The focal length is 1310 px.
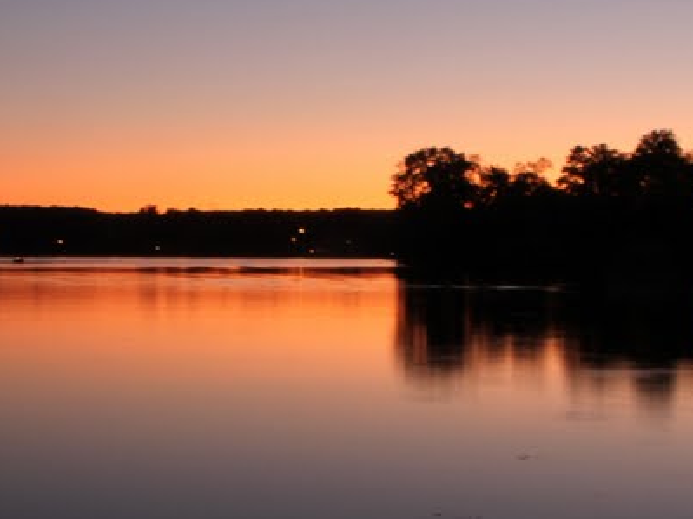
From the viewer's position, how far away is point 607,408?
85.2 feet

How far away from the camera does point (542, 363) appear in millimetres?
35454

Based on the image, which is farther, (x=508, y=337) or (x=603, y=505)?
(x=508, y=337)

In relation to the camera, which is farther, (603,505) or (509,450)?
(509,450)

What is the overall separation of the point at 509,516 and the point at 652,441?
6.79 m

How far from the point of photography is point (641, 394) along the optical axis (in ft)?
92.7

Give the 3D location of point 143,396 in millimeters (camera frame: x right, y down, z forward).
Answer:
(-4366, 2954, 28019)

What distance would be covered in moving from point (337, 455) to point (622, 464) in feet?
14.1

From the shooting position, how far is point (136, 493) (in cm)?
1692

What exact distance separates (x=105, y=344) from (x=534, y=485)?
26640 millimetres

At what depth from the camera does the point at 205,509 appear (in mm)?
15947

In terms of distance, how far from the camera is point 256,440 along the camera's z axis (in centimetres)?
2182

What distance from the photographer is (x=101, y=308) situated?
6532 centimetres

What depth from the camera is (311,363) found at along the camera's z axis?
36182 millimetres

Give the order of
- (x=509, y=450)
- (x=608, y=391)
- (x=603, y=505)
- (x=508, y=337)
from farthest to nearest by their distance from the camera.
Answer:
(x=508, y=337) → (x=608, y=391) → (x=509, y=450) → (x=603, y=505)

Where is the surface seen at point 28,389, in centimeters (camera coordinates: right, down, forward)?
(-703, 289, 2879)

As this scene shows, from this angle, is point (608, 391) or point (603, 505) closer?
point (603, 505)

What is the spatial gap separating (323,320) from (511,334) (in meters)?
12.0

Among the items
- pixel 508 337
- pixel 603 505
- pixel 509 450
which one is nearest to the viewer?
pixel 603 505

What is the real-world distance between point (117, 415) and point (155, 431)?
7.35 ft

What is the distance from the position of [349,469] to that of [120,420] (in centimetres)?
662

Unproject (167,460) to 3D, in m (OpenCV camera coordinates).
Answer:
(-2.69, 3.03, 19.58)

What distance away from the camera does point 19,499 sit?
16.4 meters
